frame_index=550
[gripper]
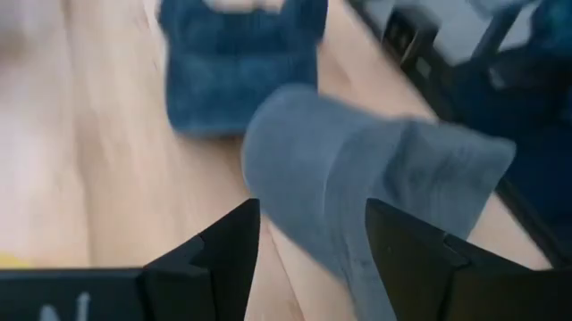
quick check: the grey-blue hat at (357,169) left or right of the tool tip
right
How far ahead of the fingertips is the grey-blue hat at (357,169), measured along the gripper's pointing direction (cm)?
10
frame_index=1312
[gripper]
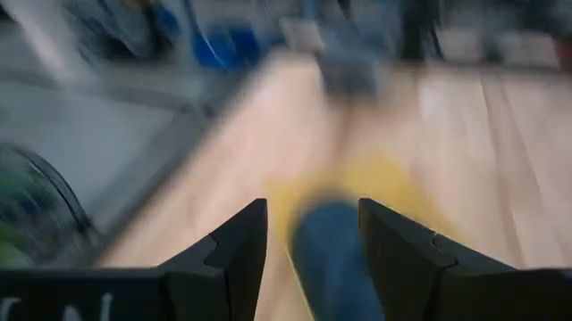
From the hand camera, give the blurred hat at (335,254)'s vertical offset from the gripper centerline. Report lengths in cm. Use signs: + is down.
+14
